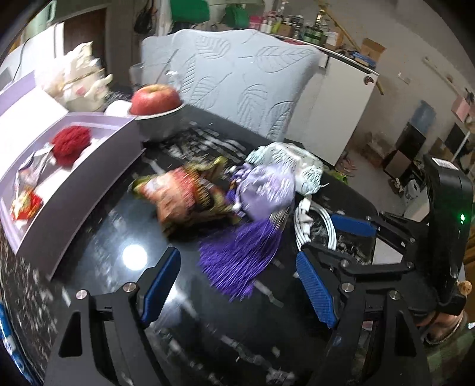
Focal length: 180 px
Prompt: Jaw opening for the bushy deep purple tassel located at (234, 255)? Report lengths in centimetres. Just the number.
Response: 5.9

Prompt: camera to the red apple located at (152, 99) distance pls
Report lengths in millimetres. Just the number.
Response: 197

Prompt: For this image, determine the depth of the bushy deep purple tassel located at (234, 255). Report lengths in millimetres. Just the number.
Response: 147

